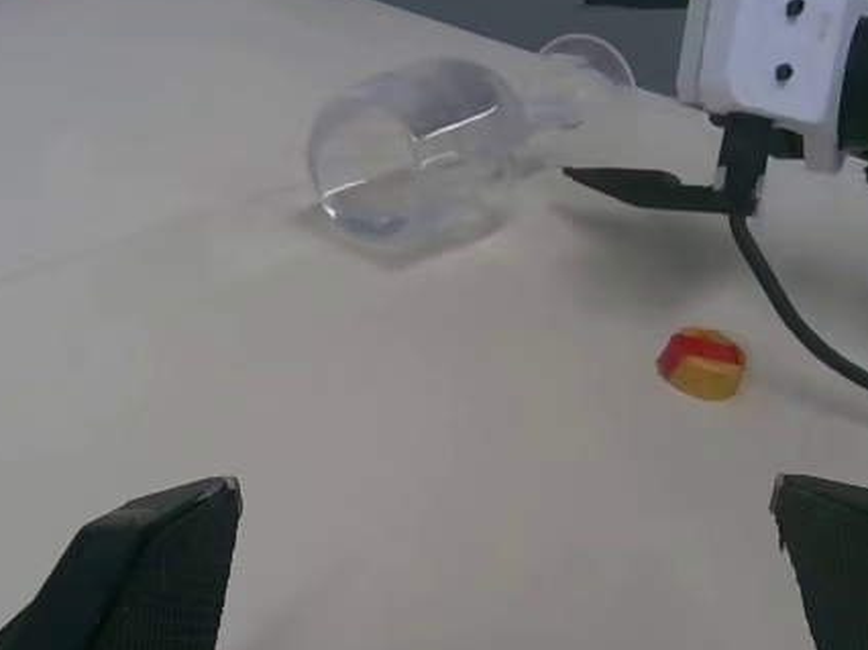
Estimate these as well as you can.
Question: Could you tell me whether the small red-and-yellow cap would fit into a gap 2 inches wide? Yes or no?
Answer: yes

